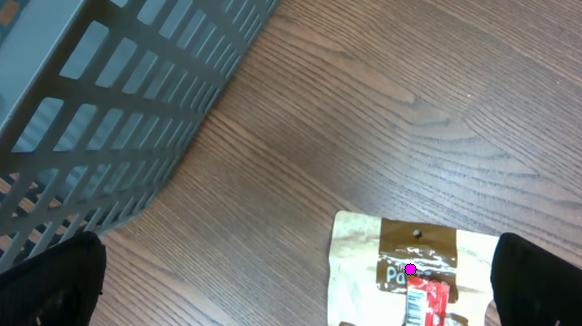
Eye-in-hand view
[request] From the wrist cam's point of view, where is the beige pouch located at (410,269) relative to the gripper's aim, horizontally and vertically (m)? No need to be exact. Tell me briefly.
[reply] Roughly 0.10 meters to the right and 0.19 meters down.
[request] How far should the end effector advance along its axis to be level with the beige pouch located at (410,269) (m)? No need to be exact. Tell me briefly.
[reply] 0.17 meters in the pointing direction.
